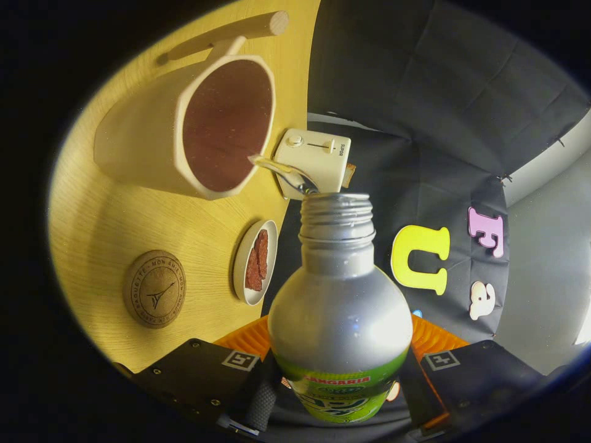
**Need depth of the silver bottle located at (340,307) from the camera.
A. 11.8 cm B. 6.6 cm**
B

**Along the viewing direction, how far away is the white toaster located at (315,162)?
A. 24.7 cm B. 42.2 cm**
B

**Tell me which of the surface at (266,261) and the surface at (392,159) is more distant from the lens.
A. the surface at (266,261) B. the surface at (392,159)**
B

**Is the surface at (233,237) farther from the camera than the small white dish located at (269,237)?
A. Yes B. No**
B

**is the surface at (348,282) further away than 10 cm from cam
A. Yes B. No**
B

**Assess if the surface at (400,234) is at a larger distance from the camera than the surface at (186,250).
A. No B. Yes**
B

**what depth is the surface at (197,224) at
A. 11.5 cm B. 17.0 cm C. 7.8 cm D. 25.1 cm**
D

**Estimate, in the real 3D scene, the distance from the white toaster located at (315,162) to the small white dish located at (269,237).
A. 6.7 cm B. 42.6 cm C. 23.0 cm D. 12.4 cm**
C

